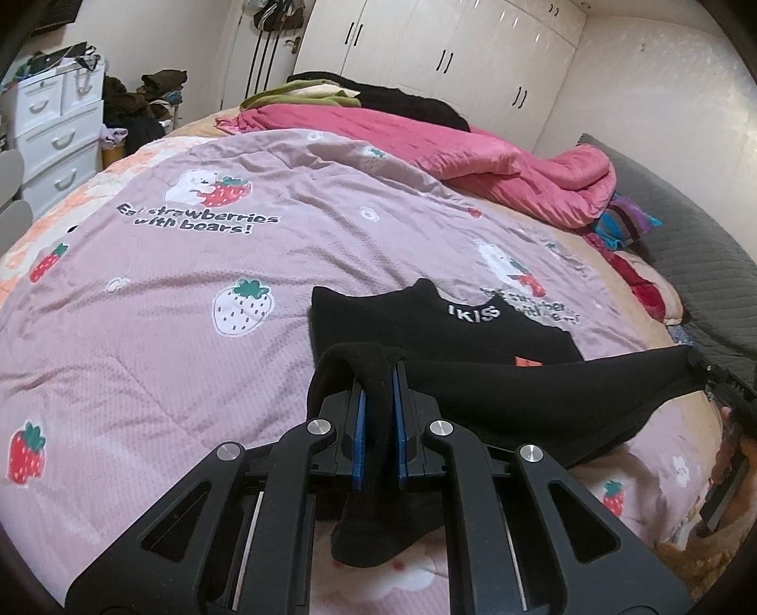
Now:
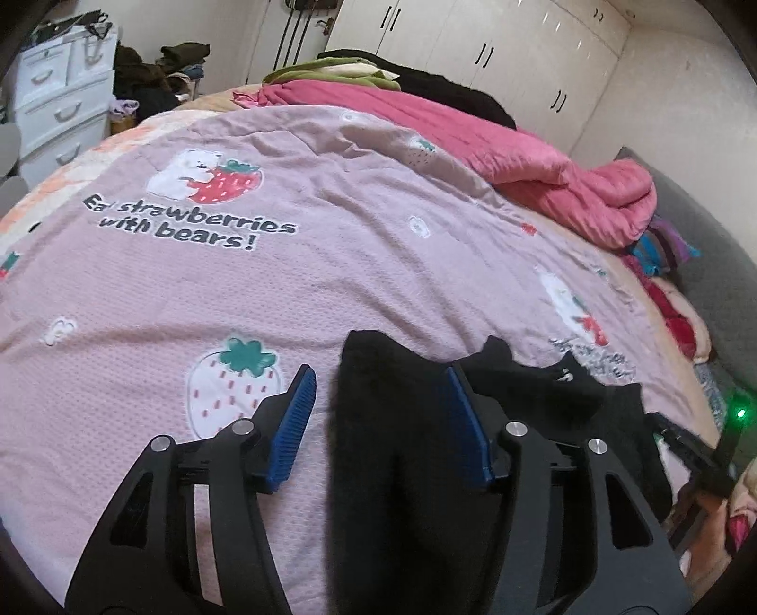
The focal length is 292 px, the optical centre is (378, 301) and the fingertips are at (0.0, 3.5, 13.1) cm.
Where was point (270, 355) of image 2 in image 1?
[265, 288]
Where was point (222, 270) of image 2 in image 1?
[230, 246]
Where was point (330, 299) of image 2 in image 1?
[303, 258]
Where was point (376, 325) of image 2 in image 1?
[333, 273]
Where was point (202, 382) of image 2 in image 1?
[223, 302]
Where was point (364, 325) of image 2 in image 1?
[325, 273]
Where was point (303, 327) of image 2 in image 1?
[285, 273]
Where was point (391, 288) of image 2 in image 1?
[344, 251]
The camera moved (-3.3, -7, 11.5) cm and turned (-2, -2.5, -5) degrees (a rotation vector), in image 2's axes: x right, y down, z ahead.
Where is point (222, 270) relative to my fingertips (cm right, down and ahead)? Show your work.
Match in image 1: (230, 246)
Lens distortion: too large to triangulate
Depth ~ 21.3 cm
Right of the camera ~ -12.7 cm
Down from the camera ~ -2.5 cm
Offset = (right, down, depth) - fingertips = (-12.7, -2.5, 21.3) - (0.0, 3.5, 13.1) = (-12.7, -6.0, 8.2) cm
Between the fingers? no
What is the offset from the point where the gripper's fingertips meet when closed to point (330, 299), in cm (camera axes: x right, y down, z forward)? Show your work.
Match in image 1: (303, 258)
Lens distortion: small
Without the rotation = (303, 258) rotated by (2, 2.5, 5) degrees = (320, 242)
Parallax in y = 242 - 299 = -57 px
Pixels from centre = 242 - 301 = -59 px
Depth = (focal length * move down - pixels from centre * move ahead) / parallax = (292 * (-7) - (-59) * 11.5) / (-57) = (-2044 - (-678.5)) / (-57) = -1365.5 / (-57) = 24.0 cm
Right of the camera = (x - centre x) * depth / focal length = (330 - 378) * 24.0 / 292 = -3.9 cm
Down from the camera = (y - centre y) * depth / focal length = (299 - 301) * 24.0 / 292 = -0.2 cm
Offset = (right, down, depth) - fingertips = (-3.9, -0.2, 24.0) - (0.0, 3.5, 13.1) = (-3.9, -3.7, 10.9) cm
Between the fingers? no
